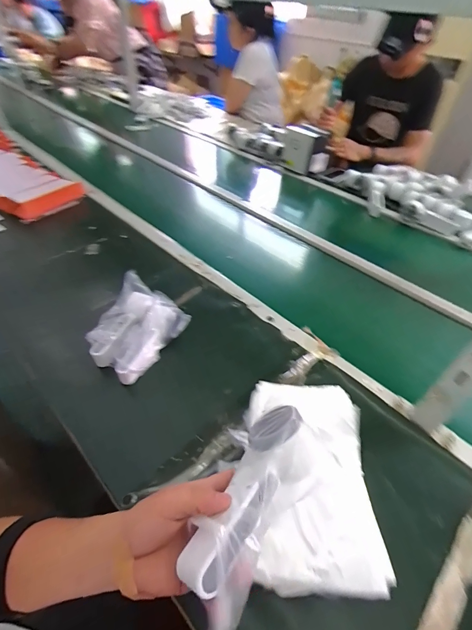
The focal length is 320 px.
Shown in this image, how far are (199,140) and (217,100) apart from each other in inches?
18.09

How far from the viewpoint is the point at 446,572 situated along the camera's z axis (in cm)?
38.6

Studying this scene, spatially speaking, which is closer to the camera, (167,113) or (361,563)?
(361,563)

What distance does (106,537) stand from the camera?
0.281 m

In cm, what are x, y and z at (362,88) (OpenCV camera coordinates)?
(54.6, -97.2, 136.3)

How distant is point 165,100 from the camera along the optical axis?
1.751 m

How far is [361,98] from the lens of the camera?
4.577 feet

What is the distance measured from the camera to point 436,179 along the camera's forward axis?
114.0cm

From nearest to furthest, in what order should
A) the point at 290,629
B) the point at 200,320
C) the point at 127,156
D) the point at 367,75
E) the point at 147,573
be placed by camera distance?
1. the point at 147,573
2. the point at 290,629
3. the point at 200,320
4. the point at 367,75
5. the point at 127,156

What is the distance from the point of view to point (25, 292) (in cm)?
75.6

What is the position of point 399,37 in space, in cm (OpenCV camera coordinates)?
(54.1, -91.3, 104.4)

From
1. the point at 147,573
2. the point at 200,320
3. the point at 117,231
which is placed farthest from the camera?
the point at 117,231

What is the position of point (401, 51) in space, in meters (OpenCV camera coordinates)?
(0.548, -0.872, 1.049)

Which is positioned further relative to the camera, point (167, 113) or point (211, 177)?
point (211, 177)

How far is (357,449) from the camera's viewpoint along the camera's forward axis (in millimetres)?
440

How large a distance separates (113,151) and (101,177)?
159mm

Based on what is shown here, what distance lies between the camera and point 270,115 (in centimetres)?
185.5

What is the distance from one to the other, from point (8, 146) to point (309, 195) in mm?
1236

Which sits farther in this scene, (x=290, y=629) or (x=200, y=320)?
(x=200, y=320)

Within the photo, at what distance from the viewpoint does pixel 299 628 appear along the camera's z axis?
13.59 inches

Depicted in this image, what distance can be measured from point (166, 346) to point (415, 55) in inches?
60.93

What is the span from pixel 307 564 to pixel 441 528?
213 mm

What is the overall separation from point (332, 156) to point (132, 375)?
3.953ft
